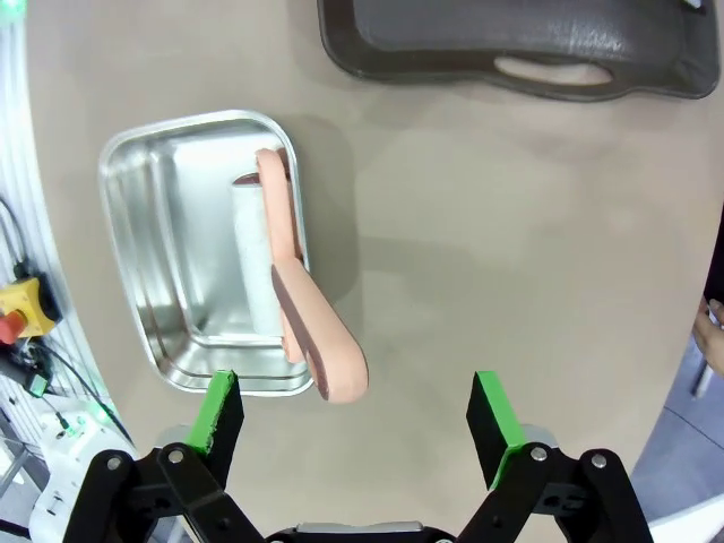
Camera-to-surface at x=261, y=170 range?
Options: 211mm | 411mm
211mm
Which is nearer in depth, the surface at x=106, y=394 or the surface at x=244, y=256?
Options: the surface at x=106, y=394 | the surface at x=244, y=256
the surface at x=244, y=256
Where along the depth axis is the surface at x=423, y=169, counting from the camera?
Options: 155mm | 263mm | 91mm
263mm
distance from camera to the surface at x=686, y=75?
Options: 431mm | 90mm | 197mm
197mm
When you look at this picture and think about how far things are from the camera, which would you say is nearer, the surface at x=138, y=363 or the surface at x=201, y=175?
Options: the surface at x=138, y=363 | the surface at x=201, y=175
the surface at x=201, y=175
distance the surface at x=686, y=75 and the surface at x=423, y=169
Options: 150mm | 107mm | 76mm | 211mm
211mm
